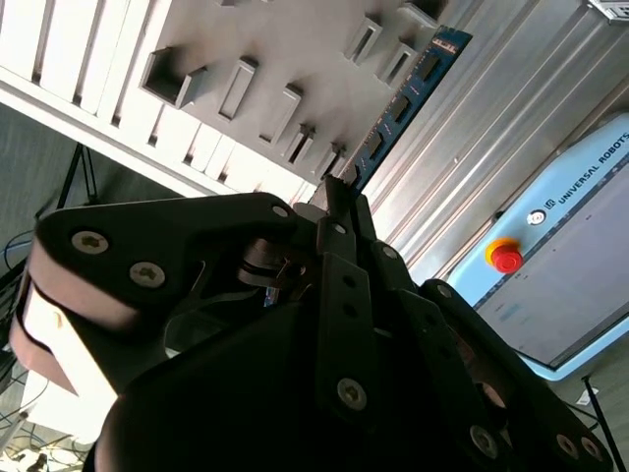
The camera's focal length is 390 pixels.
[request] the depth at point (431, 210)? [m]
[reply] 0.429 m
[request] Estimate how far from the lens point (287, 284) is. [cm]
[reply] 11.7 cm
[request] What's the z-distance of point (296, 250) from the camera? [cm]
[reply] 11.4 cm
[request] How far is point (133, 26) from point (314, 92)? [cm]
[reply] 17.2 cm
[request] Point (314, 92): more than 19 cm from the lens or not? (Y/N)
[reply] Y
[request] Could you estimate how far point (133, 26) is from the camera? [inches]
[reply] 13.6 in
